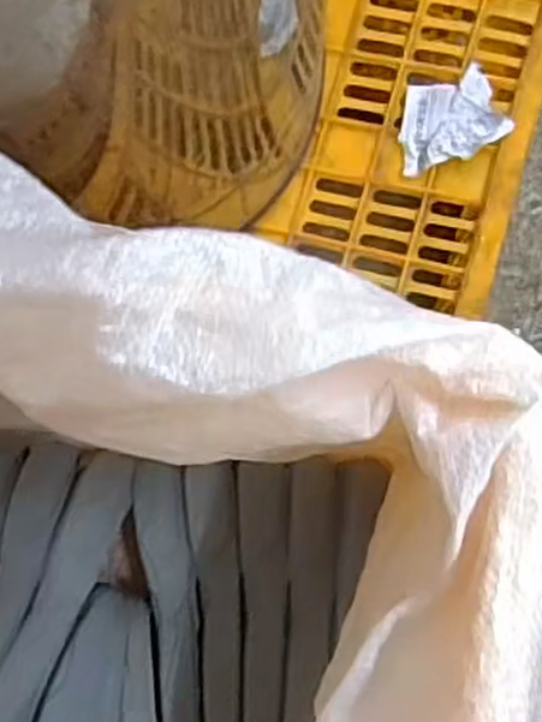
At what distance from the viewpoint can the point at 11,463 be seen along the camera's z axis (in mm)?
634

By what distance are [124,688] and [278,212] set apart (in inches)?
15.70

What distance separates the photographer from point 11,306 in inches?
12.28

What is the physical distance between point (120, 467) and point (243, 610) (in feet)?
0.41

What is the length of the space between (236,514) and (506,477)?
0.34 m

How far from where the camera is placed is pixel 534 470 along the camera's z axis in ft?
0.98

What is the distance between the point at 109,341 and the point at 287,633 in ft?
1.16

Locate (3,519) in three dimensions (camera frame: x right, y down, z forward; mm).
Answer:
(-173, 104, 610)

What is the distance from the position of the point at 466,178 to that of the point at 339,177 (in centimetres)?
10.7

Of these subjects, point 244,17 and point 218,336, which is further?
point 244,17

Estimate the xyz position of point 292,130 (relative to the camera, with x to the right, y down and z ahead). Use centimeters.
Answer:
(1.9, -18.5, 75.9)

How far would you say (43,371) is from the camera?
0.33 m

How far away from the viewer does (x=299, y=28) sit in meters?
0.63

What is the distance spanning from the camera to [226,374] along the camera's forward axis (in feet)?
1.01

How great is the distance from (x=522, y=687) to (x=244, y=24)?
1.446 ft

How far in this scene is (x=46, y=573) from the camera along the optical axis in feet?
1.93

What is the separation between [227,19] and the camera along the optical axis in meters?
0.58

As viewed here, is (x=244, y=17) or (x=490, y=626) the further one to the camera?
(x=244, y=17)

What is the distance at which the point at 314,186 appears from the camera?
78.2 cm

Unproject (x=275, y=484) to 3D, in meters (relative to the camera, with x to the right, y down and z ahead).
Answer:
(0.004, 0.085, 0.620)
